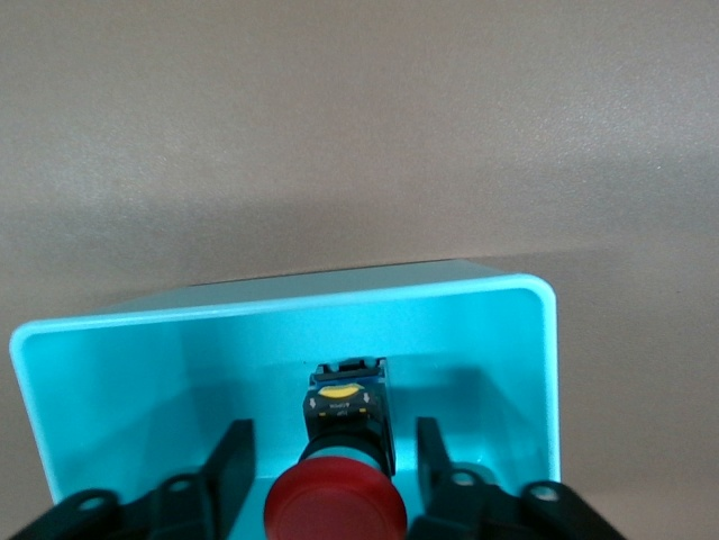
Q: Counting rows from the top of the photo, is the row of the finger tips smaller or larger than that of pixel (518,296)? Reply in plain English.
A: The row number is larger for the finger tips.
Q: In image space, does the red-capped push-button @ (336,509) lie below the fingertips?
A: Yes.
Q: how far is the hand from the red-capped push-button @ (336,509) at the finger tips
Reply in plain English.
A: The red-capped push-button @ (336,509) is 6cm away.
